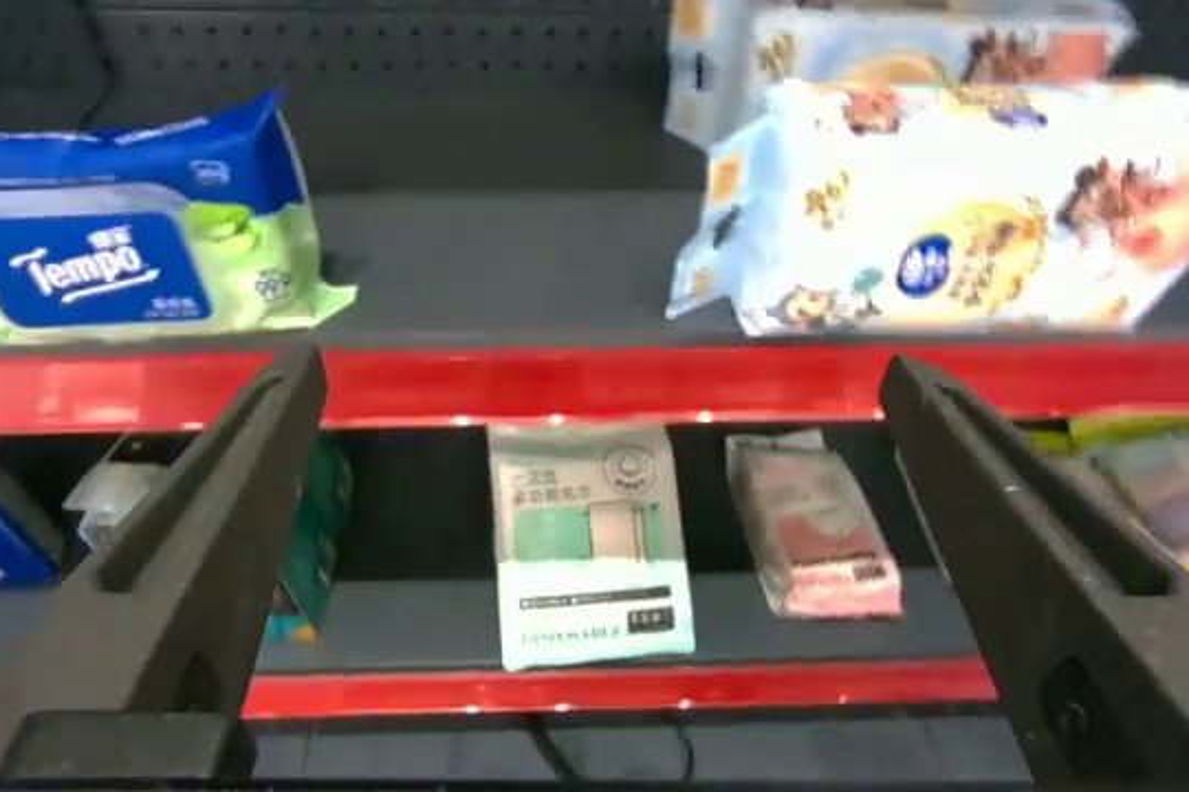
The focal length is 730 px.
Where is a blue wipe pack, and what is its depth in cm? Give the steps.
Pixel: (104, 221)
Opposite edges: (96, 133), (109, 339)
Size in pixels = √((109 − 96)² + (339 − 133)²) = 206 px
Real size ≈ 9.5 cm
Depth = focal length × real size ÷ size in pixels = 730 × 9.5 ÷ 206 = 33.7 cm
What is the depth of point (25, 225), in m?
0.308
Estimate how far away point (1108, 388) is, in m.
0.378
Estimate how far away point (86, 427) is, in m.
0.366
